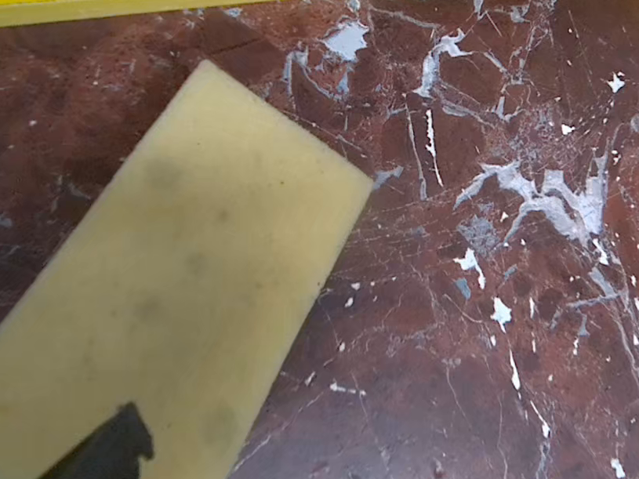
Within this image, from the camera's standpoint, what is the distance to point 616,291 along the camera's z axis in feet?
0.795

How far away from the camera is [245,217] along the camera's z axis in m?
0.171

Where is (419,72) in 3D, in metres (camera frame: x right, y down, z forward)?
(0.045, -0.069, 0.222)

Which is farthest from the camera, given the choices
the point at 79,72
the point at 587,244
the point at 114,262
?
the point at 587,244

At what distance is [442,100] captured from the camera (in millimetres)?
224

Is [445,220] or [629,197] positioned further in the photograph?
[629,197]

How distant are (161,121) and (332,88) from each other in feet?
0.234

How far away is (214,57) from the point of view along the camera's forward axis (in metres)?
0.196

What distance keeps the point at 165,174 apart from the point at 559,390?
17.7 centimetres

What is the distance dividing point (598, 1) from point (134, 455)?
294 mm

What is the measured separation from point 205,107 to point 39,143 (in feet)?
0.169

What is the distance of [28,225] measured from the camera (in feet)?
0.570

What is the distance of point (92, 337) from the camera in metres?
0.155

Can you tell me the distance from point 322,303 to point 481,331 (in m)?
0.068

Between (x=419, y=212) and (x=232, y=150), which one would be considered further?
(x=419, y=212)

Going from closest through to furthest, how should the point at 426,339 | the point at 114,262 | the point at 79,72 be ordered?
the point at 114,262
the point at 79,72
the point at 426,339

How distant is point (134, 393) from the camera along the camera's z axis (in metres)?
0.157

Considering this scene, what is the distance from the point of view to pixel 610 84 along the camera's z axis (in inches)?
10.21

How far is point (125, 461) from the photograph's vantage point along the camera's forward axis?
104 millimetres

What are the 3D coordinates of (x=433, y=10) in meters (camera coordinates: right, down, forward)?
(0.053, -0.099, 0.229)

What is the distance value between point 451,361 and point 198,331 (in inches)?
3.91

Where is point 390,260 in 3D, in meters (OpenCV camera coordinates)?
(0.029, 0.007, 0.208)
